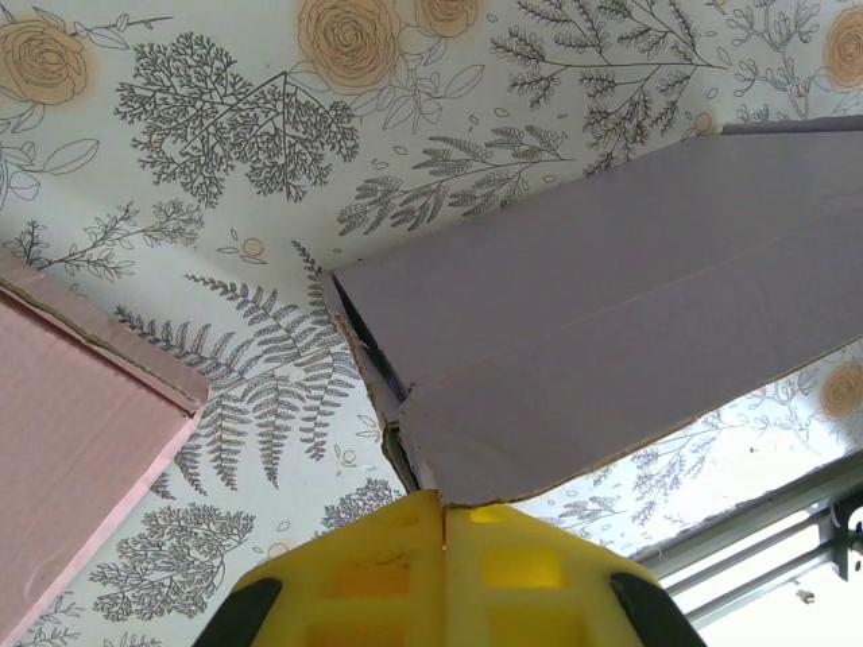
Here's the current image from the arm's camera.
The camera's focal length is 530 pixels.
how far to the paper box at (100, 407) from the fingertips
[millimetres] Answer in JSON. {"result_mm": 145}
